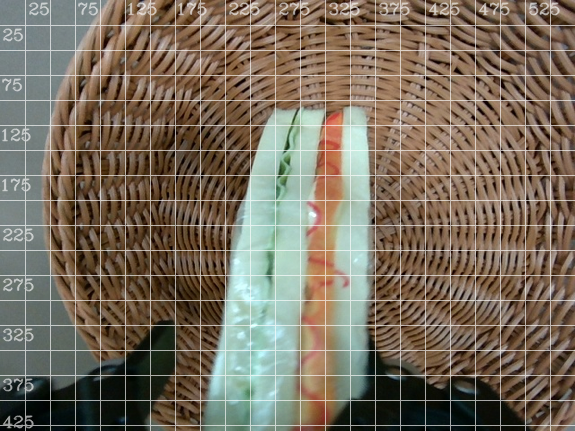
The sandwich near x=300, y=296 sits 11.4 cm from the camera.
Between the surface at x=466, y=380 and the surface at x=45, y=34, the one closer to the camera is the surface at x=466, y=380.
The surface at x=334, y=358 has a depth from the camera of 10.8 cm.
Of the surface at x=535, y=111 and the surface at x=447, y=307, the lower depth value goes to the surface at x=535, y=111.
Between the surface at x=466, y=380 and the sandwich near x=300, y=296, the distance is 5.5 cm.
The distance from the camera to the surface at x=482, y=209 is 19.1 cm.
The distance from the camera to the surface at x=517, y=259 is 19.8 cm.
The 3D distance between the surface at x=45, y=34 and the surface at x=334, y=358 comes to 22.9 cm.
